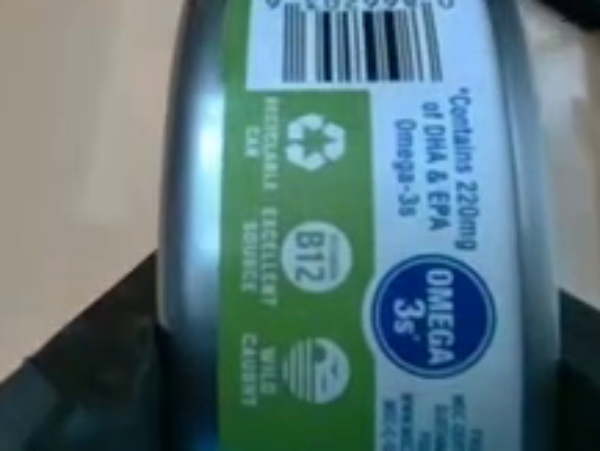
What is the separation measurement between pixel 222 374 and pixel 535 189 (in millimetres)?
33

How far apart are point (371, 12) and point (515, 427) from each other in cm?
4.2

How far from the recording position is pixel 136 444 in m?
0.072

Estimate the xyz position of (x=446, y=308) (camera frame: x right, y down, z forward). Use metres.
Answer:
(0.013, 0.007, 0.081)

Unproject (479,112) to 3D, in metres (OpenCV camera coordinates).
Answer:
(0.017, -0.011, 0.085)

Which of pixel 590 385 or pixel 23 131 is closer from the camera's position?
pixel 590 385

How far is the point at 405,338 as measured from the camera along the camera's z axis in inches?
3.17

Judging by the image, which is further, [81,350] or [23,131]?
[23,131]

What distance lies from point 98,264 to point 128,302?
0.703ft

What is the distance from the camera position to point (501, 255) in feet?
0.267

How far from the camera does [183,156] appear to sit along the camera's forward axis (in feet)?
0.281

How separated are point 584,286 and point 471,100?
41.9cm

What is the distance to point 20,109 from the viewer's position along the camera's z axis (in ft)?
0.954

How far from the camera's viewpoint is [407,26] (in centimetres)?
9.1

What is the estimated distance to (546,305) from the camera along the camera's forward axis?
8.1 cm

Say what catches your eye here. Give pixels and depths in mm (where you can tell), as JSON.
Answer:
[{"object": "green label", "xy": [360, 289], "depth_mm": 81}, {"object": "label band", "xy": [366, 123]}]

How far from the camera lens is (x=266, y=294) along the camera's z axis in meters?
0.082
